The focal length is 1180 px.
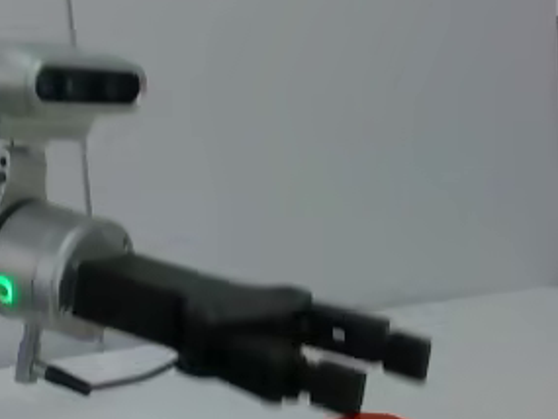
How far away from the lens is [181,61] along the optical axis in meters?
0.894

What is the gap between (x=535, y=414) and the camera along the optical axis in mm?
700

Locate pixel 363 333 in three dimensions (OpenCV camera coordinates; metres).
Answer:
(0.036, 0.053, 0.512)

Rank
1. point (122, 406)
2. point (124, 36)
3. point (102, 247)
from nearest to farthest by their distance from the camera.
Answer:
point (102, 247)
point (122, 406)
point (124, 36)

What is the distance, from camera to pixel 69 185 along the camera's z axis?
2.905 ft

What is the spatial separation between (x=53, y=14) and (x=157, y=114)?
0.108m

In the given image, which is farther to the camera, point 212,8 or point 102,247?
point 212,8

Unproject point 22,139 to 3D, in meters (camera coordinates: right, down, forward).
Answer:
(-0.120, -0.033, 0.550)

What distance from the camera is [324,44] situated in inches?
36.55

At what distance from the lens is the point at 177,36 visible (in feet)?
2.919

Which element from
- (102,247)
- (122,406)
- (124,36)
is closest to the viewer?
(102,247)

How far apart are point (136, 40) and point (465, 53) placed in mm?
271

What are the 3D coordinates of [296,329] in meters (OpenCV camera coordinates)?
(0.007, 0.051, 0.506)

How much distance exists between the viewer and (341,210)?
3.128 feet

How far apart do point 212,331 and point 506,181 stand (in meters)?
0.556

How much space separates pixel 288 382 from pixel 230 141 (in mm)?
446

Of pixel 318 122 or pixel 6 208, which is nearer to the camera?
pixel 6 208

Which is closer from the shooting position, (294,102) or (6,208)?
(6,208)

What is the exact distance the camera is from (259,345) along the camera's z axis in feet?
1.606

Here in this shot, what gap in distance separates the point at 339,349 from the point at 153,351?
0.391m

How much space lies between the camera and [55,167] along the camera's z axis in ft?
2.883

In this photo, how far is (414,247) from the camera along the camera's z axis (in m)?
0.978

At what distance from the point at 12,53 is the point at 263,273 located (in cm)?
44.6
